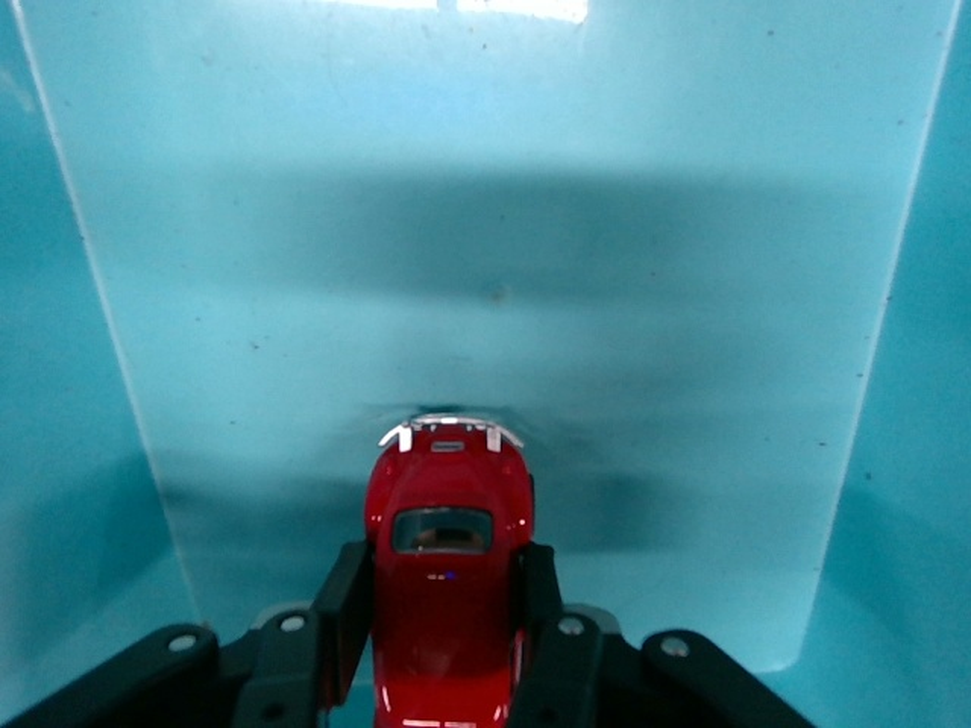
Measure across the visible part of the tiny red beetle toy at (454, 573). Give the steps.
True span: about 3.5 cm
Edges: (375, 573), (518, 573)
Span in the image = 518 - 375 = 143 px
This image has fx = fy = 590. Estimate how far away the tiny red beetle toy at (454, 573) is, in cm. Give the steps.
Distance from the camera = focal length * true span / span in the image = 590 * 3.5 / 143 = 14.4 cm
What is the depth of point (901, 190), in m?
0.15
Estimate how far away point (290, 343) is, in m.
0.17
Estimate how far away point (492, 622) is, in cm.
14.1
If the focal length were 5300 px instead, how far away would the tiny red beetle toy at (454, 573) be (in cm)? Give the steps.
Distance from the camera = focal length * true span / span in the image = 5300 * 3.5 / 143 = 129.7 cm
